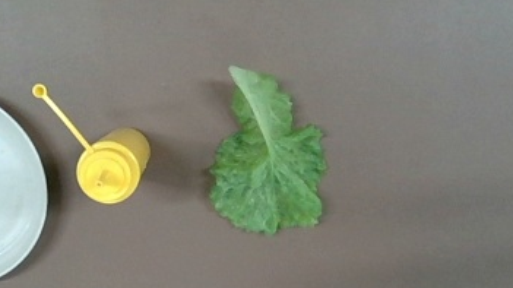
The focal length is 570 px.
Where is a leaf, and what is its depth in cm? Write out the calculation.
Pixel: (268, 167)
Endpoints: (258, 231), (284, 93)
Size in pixels = sqrt((284 - 258)^2 + (231 - 93)^2) = 140 px
Real size: about 13.7 cm
Distance from the camera = focal length * real size / size in pixels = 570 * 13.7 / 140 = 55.8 cm
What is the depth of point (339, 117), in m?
0.56
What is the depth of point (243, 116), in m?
0.55
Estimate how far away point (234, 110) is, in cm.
55.0
